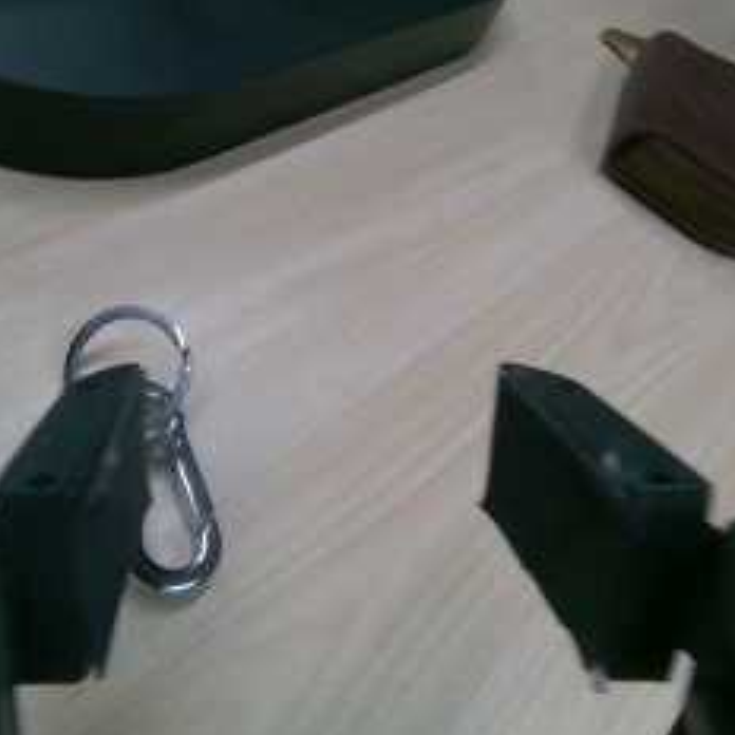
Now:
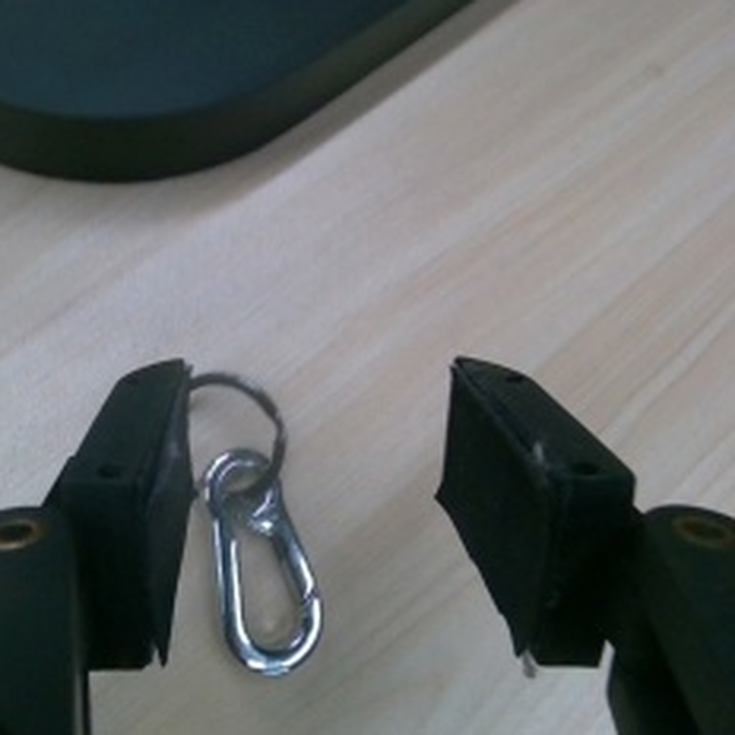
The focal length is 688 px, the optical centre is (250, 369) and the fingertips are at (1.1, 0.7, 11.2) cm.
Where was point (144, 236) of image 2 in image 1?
[68, 216]
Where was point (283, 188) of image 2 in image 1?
[194, 200]
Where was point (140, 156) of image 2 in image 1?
[72, 144]
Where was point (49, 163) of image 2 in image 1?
out of view
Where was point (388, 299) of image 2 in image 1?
[283, 291]
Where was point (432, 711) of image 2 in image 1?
[331, 654]
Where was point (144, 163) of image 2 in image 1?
[75, 157]
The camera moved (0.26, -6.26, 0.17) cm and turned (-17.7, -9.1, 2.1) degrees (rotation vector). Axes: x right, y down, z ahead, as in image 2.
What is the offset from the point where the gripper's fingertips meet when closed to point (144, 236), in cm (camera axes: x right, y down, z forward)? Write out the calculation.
Same point in image 1: (68, 216)
Lens distortion: small
With the camera's turn undone = (68, 216) rotated by (17.7, 9.1, -2.1) degrees = (157, -17)
Shift in y = -17 - 236 = -253 px
Pixels from centre = -17 - 369 = -386 px
Depth = (focal length · move down - pixels from centre · move ahead) / shift = (688 · (-6.26) - (-386) · 0.17) / (-253) = (-4306.88 - (-65.62)) / (-253) = -4241.26 / (-253) = 16.8 cm
Right of the camera = (x - centre x) · depth / focal length = (144 - 250) · 16.8 / 688 = -2.6 cm
Down from the camera = (y - centre y) · depth / focal length = (236 - 369) · 16.8 / 688 = -3.2 cm
From the fingertips = (right, down, depth) - fingertips = (-2.6, -3.2, 16.8) - (1.1, 0.7, 11.2) = (-3.7, -3.9, 5.6) cm
Would the fingertips close on that exact spot? no
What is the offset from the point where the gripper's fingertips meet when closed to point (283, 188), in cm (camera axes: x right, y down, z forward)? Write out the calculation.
Same point in image 1: (194, 200)
Lens distortion: small
With the camera's turn undone = (194, 200) rotated by (17.7, 9.1, -2.1) degrees = (293, -52)
Shift in y = -52 - 188 = -240 px
Pixels from centre = -52 - 369 = -421 px
Depth = (focal length · move down - pixels from centre · move ahead) / shift = (688 · (-6.26) - (-421) · 0.17) / (-240) = (-4306.88 - (-71.57)) / (-240) = -4235.31 / (-240) = 17.6 cm
Right of the camera = (x - centre x) · depth / focal length = (283 - 250) · 17.6 / 688 = 0.8 cm
Down from the camera = (y - centre y) · depth / focal length = (188 - 369) · 17.6 / 688 = -4.6 cm
From the fingertips = (right, down, depth) - fingertips = (0.8, -4.6, 17.6) - (1.1, 0.7, 11.2) = (-0.3, -5.3, 6.4) cm
Would the fingertips close on that exact spot? no
